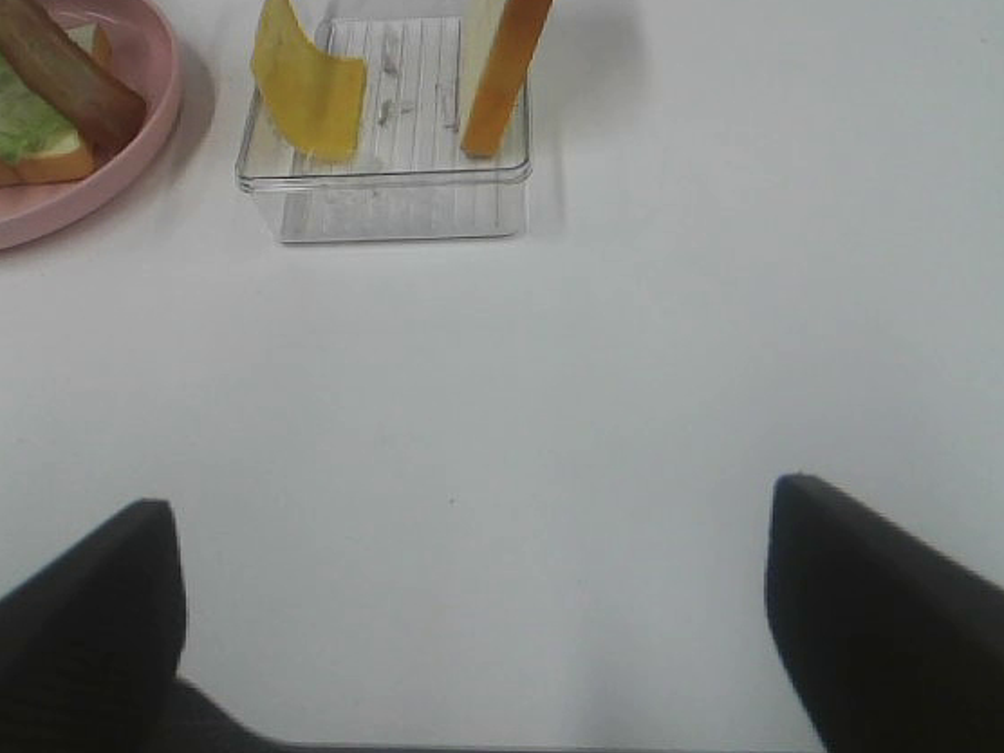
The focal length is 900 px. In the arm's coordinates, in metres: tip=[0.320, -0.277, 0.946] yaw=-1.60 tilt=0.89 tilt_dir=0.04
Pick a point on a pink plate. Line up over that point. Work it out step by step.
Pink plate: at (0, 217)
Going straight down, the gripper lands at: (495, 729)
Error right in the image ≈ -0.246 m
Error up in the image ≈ 0.243 m
Image right, in the arm's axes = (cos(yaw), sin(yaw)) = (cos(-1.60), sin(-1.60)) = (-0.029, -1.000)
Image up, in the arm's axes = (-sin(yaw), cos(yaw)) = (1.000, -0.029)
Move = error right × image right + error up × image up = -0.246 × (-0.029, -1.000) + 0.243 × (1.000, -0.029) = (0.250, 0.239) m
Goal = tip + move = (0.320, -0.277) + (0.250, 0.239) = (0.570, -0.038) m
Length of the move = √(0.250² + 0.239²) = 0.346 m
Lined up already (within 0.02 m)? 0.346 ≥ 0.02, so no
